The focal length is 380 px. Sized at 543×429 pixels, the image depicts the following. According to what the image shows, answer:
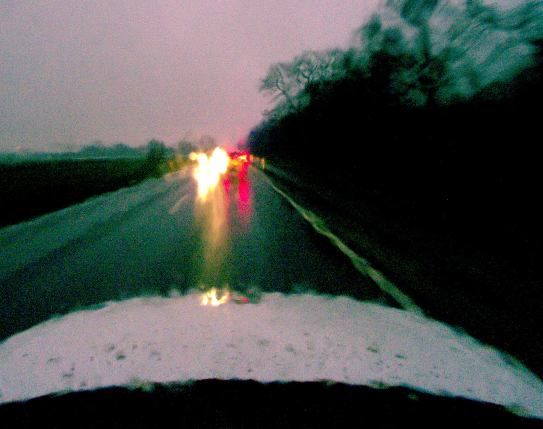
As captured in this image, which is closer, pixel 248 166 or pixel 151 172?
pixel 248 166

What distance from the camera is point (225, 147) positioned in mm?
23497

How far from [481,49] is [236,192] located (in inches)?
578

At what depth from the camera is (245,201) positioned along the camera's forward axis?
24.0 m

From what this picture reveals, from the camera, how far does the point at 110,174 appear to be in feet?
136

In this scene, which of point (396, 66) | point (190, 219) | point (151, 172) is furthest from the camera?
point (151, 172)

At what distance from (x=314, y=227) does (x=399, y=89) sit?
1270 centimetres

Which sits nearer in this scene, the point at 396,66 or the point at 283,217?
the point at 283,217

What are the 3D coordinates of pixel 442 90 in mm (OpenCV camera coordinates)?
(7966, -5740, 18098)

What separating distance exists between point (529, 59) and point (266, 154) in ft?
87.6

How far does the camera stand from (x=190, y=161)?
48.9 metres

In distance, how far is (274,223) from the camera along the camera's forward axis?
8.22 metres

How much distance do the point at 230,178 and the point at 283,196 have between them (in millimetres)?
11192

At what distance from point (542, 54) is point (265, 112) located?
30916 millimetres

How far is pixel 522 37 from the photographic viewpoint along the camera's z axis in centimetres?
1145

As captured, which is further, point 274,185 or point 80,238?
point 274,185

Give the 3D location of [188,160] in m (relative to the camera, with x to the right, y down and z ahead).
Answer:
(-10.93, -6.93, 48.88)

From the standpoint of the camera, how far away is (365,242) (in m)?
7.05

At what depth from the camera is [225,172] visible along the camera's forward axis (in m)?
23.7

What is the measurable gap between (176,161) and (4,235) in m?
28.9

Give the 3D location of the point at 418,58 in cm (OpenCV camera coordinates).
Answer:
(715, -744, 1838)

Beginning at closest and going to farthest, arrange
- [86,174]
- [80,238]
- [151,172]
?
[80,238] < [151,172] < [86,174]

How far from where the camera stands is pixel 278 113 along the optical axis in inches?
1571
